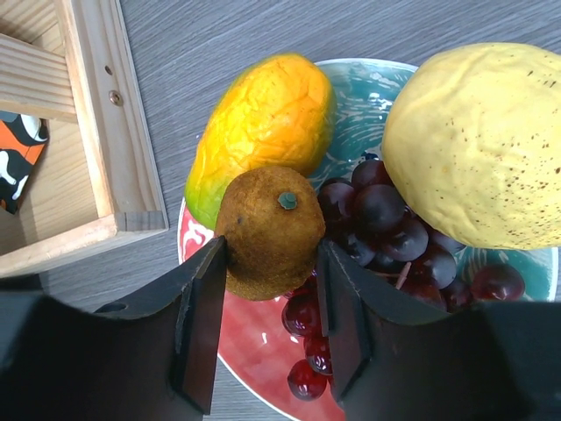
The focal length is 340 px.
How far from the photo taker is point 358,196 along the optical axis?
148mm

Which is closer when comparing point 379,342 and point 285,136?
point 379,342

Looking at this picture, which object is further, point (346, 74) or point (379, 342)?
point (346, 74)

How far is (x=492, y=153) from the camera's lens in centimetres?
10.3

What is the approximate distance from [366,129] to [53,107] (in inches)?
8.15

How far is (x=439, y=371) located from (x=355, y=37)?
211 millimetres

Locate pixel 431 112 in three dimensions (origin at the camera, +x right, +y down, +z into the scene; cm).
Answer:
(5.0, -3.2, 11.4)

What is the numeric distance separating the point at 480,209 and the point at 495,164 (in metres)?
0.016

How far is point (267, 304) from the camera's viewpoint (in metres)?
0.230

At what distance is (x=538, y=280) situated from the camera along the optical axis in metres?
0.157

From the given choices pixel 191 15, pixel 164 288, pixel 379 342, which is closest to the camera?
pixel 379 342

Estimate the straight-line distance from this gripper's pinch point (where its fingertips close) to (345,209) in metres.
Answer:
0.037

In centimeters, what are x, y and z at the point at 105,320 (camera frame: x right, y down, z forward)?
(-2.5, 1.5, 4.8)

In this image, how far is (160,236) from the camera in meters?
0.282

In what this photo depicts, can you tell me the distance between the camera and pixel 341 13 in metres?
0.216

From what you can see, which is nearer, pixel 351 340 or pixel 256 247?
pixel 351 340

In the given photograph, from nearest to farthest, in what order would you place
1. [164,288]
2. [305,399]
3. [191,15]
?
[164,288]
[305,399]
[191,15]

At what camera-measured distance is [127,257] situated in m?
0.298

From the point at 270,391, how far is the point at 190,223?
0.398ft

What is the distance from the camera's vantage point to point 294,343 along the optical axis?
22.0 cm

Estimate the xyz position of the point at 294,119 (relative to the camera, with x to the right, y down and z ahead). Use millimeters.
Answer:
(6, -41, 156)

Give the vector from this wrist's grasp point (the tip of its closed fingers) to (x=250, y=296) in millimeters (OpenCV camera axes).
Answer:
(-11, 20, 2)

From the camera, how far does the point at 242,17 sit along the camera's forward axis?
9.67 inches

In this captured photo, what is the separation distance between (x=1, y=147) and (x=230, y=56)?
0.786 feet

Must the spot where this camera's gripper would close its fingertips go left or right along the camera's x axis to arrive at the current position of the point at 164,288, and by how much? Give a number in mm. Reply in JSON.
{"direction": "left", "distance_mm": 28}

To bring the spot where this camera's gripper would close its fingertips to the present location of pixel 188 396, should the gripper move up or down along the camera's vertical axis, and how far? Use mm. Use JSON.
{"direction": "down", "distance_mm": 30}

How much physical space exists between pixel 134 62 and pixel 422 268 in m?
0.276
